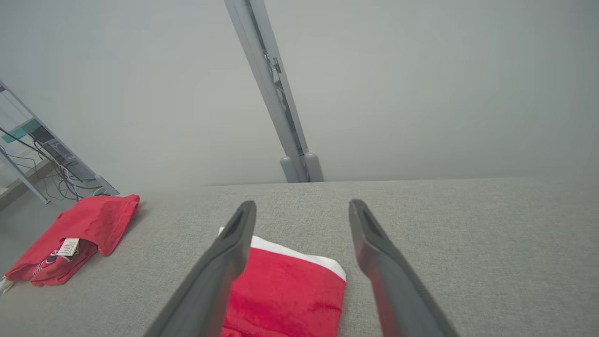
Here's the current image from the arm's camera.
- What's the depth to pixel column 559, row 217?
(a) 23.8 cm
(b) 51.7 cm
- a
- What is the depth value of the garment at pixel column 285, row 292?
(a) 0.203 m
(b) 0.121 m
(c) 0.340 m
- a
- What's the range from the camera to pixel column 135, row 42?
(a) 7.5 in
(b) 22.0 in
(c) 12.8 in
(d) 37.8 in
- b
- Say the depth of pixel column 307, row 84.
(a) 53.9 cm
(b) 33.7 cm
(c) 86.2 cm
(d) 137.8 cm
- a
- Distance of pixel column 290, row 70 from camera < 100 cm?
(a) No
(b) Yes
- b
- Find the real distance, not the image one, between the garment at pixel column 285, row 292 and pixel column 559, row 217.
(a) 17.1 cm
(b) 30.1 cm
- b
